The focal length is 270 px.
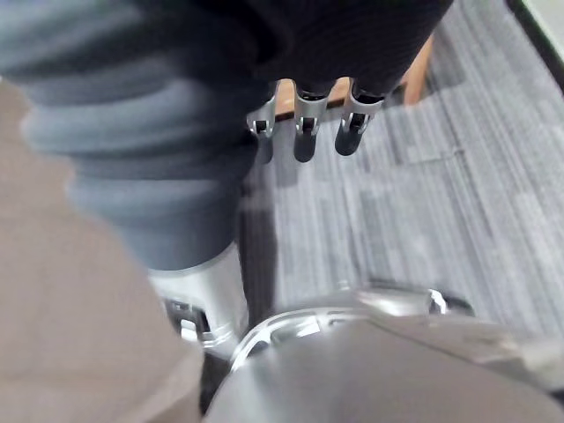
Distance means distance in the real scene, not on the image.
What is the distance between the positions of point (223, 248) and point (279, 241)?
1.980 ft

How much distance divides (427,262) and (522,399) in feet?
1.785

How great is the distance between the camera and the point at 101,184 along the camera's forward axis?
59 mm

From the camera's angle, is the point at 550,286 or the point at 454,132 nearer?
the point at 550,286

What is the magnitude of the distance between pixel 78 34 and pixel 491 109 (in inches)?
35.36

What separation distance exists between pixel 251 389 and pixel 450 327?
106mm

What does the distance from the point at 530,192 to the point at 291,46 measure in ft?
2.520

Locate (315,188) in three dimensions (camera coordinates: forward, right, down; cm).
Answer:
(71.2, 10.6, -9.1)

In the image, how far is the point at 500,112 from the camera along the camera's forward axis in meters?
0.665

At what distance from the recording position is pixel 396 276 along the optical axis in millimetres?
580

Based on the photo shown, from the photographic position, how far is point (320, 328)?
0.140 metres

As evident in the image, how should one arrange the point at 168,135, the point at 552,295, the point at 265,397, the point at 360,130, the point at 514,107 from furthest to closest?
the point at 514,107, the point at 552,295, the point at 360,130, the point at 265,397, the point at 168,135

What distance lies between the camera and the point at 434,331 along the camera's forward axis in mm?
123

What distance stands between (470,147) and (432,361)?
72.9 centimetres

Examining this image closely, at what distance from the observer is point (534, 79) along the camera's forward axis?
26.48 inches

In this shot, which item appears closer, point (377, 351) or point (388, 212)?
point (377, 351)

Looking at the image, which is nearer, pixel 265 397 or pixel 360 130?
pixel 265 397

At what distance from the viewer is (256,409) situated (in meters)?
0.081

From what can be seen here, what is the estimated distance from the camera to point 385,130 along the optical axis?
2.373ft

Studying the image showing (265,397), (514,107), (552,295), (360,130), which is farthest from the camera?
(514,107)

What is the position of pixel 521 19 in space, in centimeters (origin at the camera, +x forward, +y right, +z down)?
(75.1, 72.0, -59.3)

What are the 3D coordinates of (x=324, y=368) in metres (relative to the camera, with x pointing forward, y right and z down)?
(0.096, 0.018, 0.053)

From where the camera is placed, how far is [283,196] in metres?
0.725
